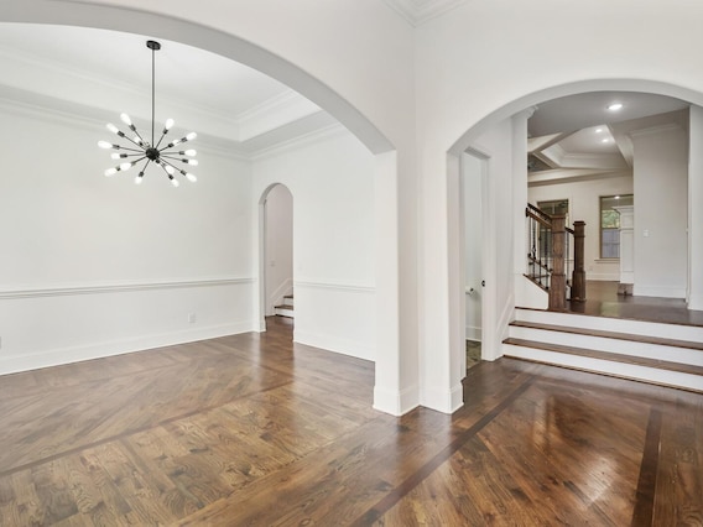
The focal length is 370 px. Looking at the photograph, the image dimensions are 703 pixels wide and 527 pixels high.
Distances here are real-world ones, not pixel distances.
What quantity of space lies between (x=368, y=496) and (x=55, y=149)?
17.5 ft

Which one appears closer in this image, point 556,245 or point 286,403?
point 286,403

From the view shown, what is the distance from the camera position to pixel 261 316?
654cm

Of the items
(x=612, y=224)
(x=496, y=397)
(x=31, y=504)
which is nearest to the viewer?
(x=31, y=504)

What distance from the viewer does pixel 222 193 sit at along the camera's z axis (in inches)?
246

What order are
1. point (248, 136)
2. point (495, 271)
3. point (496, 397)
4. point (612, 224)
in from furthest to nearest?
point (612, 224), point (248, 136), point (495, 271), point (496, 397)

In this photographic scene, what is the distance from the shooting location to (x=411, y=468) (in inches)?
91.5

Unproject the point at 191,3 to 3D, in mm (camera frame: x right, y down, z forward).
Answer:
(-798, -1300, 1858)

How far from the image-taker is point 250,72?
4.29m

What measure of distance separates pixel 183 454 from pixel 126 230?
3.79 m

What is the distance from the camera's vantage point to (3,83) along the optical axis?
391 centimetres

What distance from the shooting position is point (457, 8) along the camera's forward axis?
300 cm

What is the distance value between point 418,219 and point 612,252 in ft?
32.0

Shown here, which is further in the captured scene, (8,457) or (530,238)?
(530,238)

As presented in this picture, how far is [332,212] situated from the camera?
5.27 meters

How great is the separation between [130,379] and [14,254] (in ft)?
6.80

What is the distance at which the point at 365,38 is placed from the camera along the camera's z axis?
2.85 metres

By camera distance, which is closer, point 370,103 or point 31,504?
point 31,504

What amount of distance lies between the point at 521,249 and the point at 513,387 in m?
2.18

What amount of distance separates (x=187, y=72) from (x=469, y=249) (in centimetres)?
438

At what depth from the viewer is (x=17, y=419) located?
314 centimetres

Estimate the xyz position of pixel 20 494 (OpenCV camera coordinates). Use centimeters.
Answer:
(-191, 133, 216)

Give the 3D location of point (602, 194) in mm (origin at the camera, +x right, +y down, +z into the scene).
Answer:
(6911, -1894, 10099)
